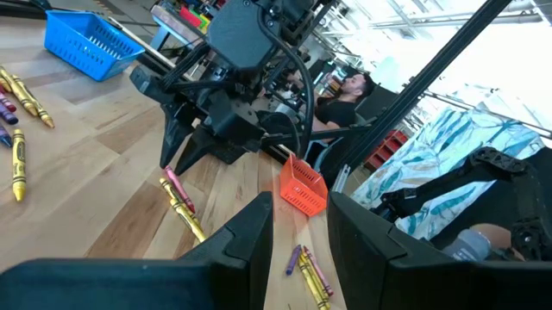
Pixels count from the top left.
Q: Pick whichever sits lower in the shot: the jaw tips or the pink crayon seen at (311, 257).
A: The pink crayon seen at (311, 257).
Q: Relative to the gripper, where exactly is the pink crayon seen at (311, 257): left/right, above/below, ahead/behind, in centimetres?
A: Right by 4.6 cm, then down by 26.9 cm, then forward by 29.5 cm.
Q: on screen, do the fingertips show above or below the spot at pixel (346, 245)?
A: Above.
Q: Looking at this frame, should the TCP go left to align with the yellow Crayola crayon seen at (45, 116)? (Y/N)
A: Y.
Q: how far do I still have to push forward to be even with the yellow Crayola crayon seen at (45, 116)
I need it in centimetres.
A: 22.1 cm.
